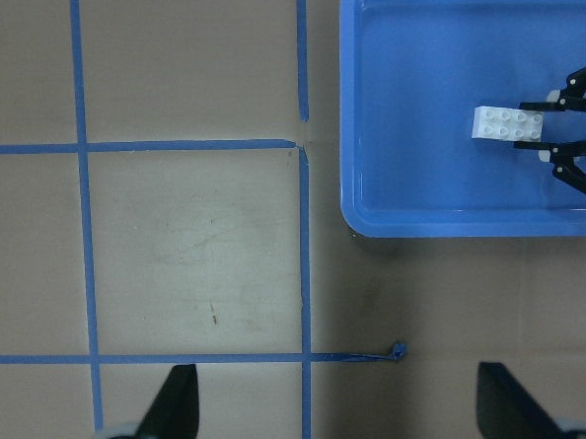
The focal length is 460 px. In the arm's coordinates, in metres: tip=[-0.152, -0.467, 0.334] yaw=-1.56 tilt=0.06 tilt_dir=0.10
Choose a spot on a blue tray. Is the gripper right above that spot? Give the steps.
Blue tray: pixel (438, 43)
Spot straight below the gripper: (320, 240)
Offset right in the picture ≈ 0.127 m
Offset up in the picture ≈ 0.207 m
Picture right, in the arm's axes = (cos(yaw), sin(yaw)) = (cos(-1.56), sin(-1.56)) = (0.011, -1.000)
Picture up, in the arm's axes = (-sin(yaw), cos(yaw)) = (1.000, 0.011)
Move = offset right · picture right + offset up · picture up = 0.127 · (0.011, -1.000) + 0.207 · (1.000, 0.011) = (0.208, -0.125) m
Target = tip + move = (-0.152, -0.467) + (0.208, -0.125) = (0.056, -0.592) m
Distance to move = √(0.208² + (-0.125)²) = 0.243 m
Lined up (within 0.02 m)? 0.243 ≥ 0.02, so no
